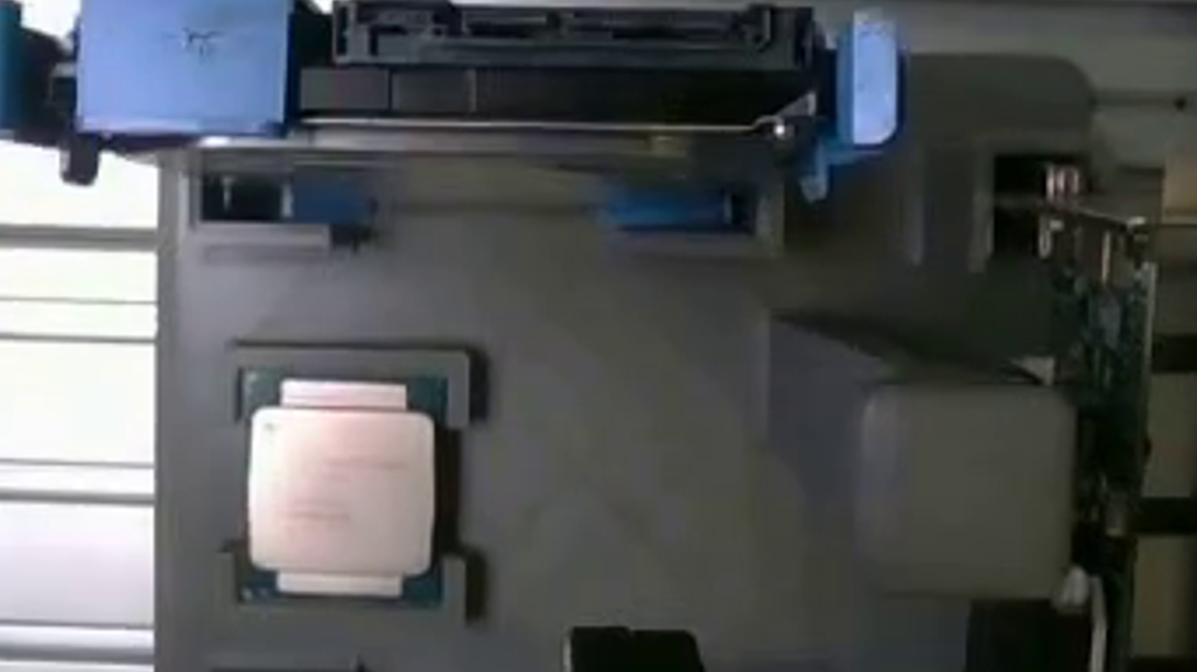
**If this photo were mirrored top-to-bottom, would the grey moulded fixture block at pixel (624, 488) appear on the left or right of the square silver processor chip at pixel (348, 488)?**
right

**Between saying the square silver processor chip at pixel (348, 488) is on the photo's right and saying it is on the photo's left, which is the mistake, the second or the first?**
the first

